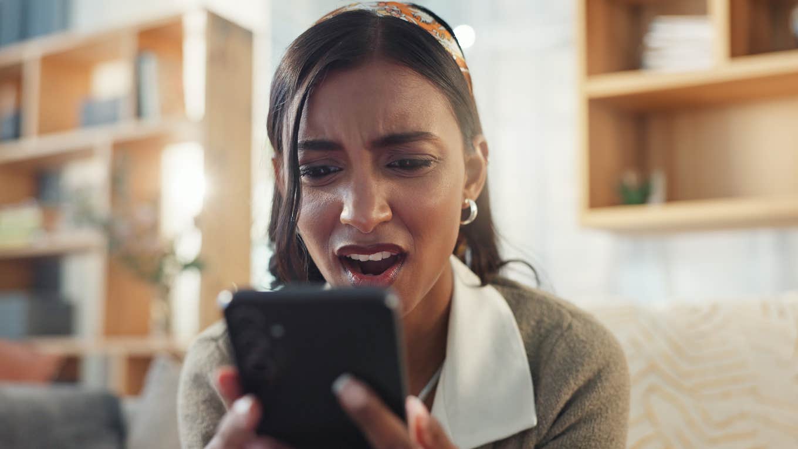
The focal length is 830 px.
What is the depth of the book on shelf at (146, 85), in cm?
357.2
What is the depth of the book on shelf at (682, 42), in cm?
276.0
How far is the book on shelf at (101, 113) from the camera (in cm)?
379.1
